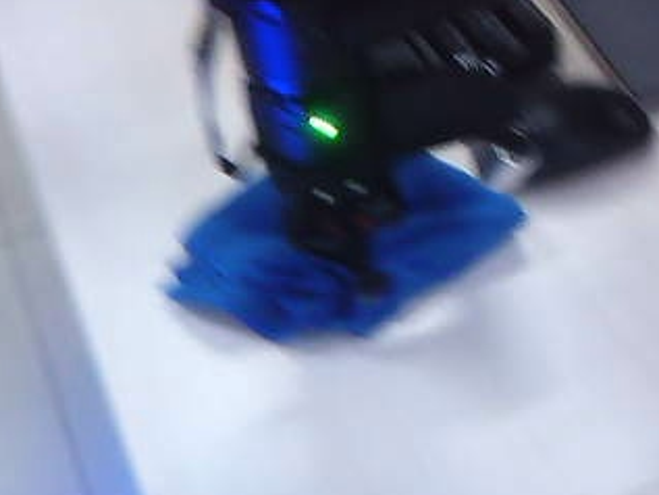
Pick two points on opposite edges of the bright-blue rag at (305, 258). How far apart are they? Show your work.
Physical size ≈ 19.8 cm
Endpoints: (177, 278), (518, 225)
Apparent size = sqrt((518 - 177)^2 + (278 - 225)^2) = 345 px
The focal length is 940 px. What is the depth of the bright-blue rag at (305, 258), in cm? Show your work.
Distance from the camera = focal length * physical size / apparent size = 940 * 19.8 / 345 = 53.9 cm
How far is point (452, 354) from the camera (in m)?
0.52
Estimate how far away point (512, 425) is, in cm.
49.3
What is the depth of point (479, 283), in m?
0.54
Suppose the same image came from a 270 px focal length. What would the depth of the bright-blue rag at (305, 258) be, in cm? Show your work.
Distance from the camera = focal length * physical size / apparent size = 270 * 19.8 / 345 = 15.5 cm
